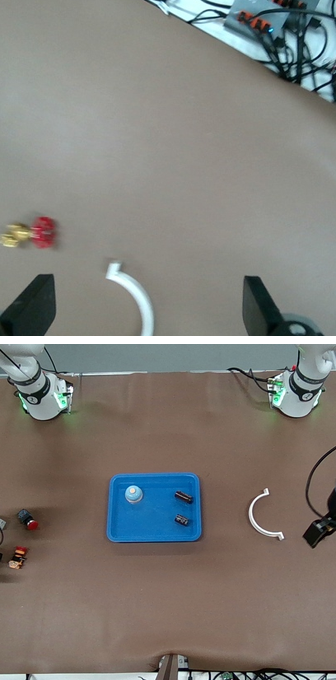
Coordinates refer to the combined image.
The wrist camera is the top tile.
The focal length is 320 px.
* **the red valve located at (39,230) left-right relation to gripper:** left
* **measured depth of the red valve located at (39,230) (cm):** 49.0
